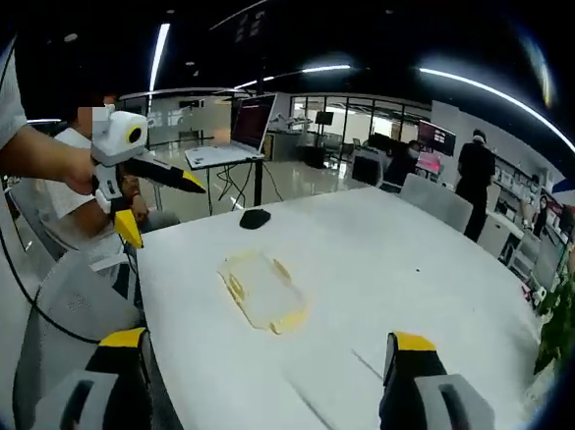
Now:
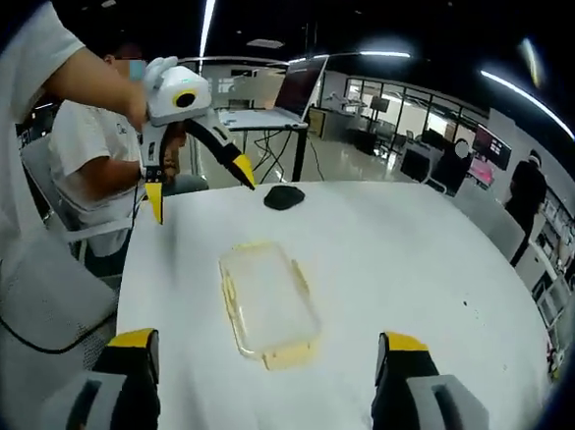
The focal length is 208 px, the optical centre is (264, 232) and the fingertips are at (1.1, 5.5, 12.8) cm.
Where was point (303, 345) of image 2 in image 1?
[298, 313]
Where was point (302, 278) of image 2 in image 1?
[283, 270]
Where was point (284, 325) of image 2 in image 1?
[279, 303]
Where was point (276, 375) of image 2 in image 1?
[283, 337]
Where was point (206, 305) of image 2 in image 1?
[216, 300]
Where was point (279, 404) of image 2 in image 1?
[292, 356]
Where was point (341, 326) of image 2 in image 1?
[322, 298]
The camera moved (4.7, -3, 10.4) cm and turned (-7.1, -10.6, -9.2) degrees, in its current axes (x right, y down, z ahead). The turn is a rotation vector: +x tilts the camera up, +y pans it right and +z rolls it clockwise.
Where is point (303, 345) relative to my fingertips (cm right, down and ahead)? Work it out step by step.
Match in image 1: (298, 313)
Lens distortion: too large to triangulate
Depth ≈ 22.2 cm
Right of the camera ≈ 4.7 cm
Down from the camera ≈ 13.7 cm
From the fingertips = (right, down, depth) - fingertips = (4.7, 13.7, 22.2) - (1.1, 5.5, 12.8) = (3.6, 8.2, 9.4) cm
Between the fingers? no
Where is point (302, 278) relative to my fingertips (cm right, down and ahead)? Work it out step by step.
Match in image 1: (283, 270)
Lens distortion: small
Without the rotation = (283, 270) rotated by (7.1, 10.6, 9.2) degrees = (318, 250)
Parallax in y = 250 - 278 = -28 px
Pixels from centre = 250 - 232 = 18 px
Depth = (focal length × move down - pixels from centre × move ahead) / parallax = (208 × (-3) - 18 × 10.4) / (-28) = (-624 - 187.2) / (-28) = -811.2 / (-28) = 29.0 cm
Right of the camera = (x - centre x) × depth / focal length = (302 - 264) × 29.0 / 208 = 5.3 cm
Down from the camera = (y - centre y) × depth / focal length = (278 - 232) × 29.0 / 208 = 6.4 cm
From the fingertips = (right, down, depth) - fingertips = (5.3, 6.4, 29.0) - (1.1, 5.5, 12.8) = (4.2, 0.9, 16.2) cm
Between the fingers? no
